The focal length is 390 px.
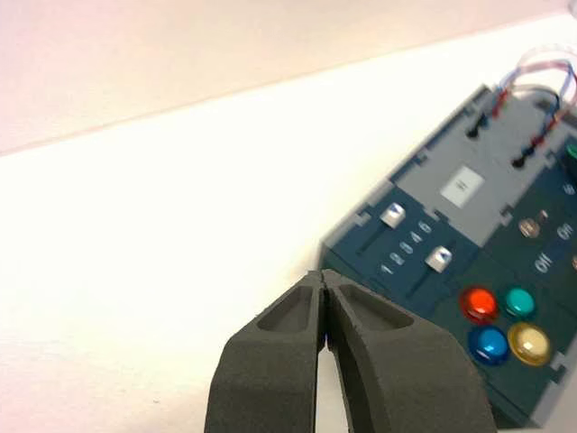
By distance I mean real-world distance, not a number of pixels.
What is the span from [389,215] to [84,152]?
39.0 centimetres

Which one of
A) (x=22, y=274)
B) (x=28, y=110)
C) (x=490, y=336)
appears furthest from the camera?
(x=28, y=110)

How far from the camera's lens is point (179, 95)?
527mm

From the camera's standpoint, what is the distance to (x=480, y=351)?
301mm

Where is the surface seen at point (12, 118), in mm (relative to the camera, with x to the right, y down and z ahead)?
(-324, -115, 461)

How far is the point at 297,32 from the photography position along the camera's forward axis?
51.9 centimetres

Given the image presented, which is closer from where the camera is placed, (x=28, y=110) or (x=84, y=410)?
(x=84, y=410)

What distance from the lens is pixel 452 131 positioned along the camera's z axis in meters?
0.426

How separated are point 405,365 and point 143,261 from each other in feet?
1.302

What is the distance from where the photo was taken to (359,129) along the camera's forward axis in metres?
0.534

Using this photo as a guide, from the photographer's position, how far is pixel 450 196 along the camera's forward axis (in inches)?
15.08

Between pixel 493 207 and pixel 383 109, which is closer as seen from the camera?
pixel 493 207

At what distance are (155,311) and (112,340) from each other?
0.155 ft

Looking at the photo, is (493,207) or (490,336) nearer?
(490,336)

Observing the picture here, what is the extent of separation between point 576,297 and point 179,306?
370 millimetres

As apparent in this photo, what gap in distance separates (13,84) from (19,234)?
0.542 feet

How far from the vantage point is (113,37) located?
1.418 ft

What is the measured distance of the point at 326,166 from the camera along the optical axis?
500 millimetres

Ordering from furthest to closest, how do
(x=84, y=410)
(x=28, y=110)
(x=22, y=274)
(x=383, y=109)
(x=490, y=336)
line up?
(x=383, y=109) → (x=28, y=110) → (x=22, y=274) → (x=84, y=410) → (x=490, y=336)

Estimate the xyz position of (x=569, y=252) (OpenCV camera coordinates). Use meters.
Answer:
(0.260, 0.033, 0.353)

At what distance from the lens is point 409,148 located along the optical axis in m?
0.518

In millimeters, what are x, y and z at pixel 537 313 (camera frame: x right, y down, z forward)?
(211, 82, 323)

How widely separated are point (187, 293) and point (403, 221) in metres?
0.230
